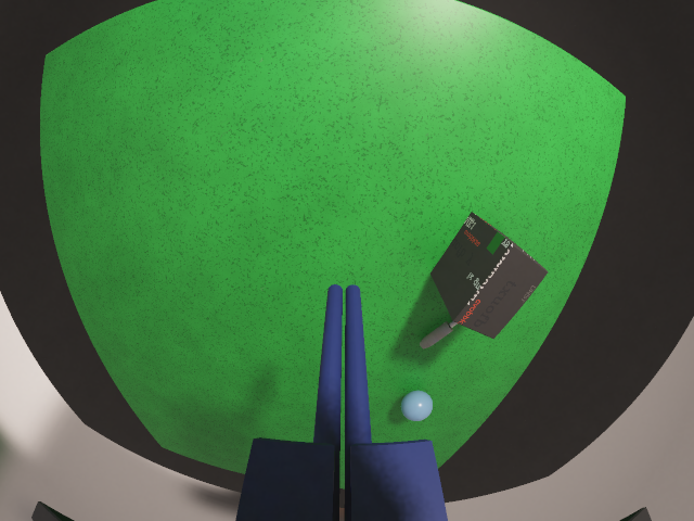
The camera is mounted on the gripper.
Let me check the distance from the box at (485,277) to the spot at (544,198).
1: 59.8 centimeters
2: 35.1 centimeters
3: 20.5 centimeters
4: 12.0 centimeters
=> 4
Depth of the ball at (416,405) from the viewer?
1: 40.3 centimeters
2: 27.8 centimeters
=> 2
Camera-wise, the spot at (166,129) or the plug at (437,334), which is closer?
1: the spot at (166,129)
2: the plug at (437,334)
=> 1
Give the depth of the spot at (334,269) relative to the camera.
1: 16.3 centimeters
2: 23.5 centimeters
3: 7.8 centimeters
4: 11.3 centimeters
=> 2
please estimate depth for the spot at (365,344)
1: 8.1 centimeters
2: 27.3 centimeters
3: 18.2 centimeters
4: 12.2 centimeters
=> 2
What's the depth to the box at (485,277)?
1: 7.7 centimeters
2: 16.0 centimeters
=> 2
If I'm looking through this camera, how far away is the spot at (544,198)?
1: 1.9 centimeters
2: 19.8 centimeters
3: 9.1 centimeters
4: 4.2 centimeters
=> 2
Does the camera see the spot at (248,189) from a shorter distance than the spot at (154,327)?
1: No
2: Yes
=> 2
